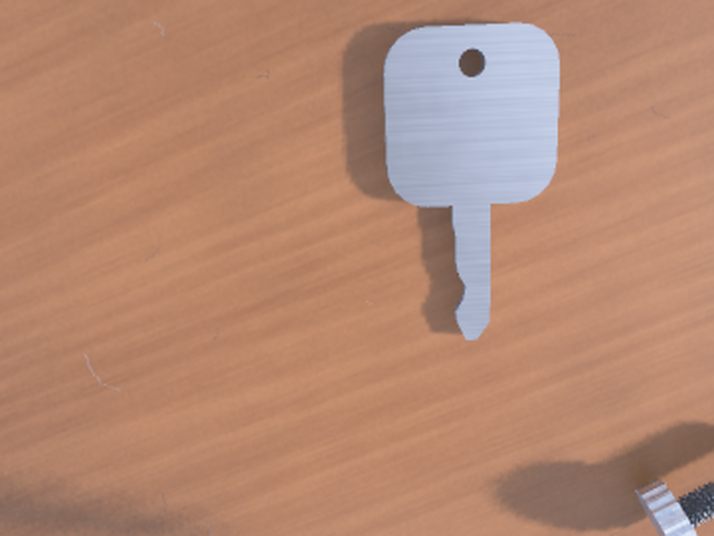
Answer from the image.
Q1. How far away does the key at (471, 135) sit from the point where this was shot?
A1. 12.3cm.

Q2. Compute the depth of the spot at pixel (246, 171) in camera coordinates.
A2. 12.6cm.

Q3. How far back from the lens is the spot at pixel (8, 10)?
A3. 12.0cm.

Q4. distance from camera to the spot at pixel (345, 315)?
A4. 13.2cm.

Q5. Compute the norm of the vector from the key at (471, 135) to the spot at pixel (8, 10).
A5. 7.0cm.

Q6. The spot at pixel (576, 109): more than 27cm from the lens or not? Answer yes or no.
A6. No.

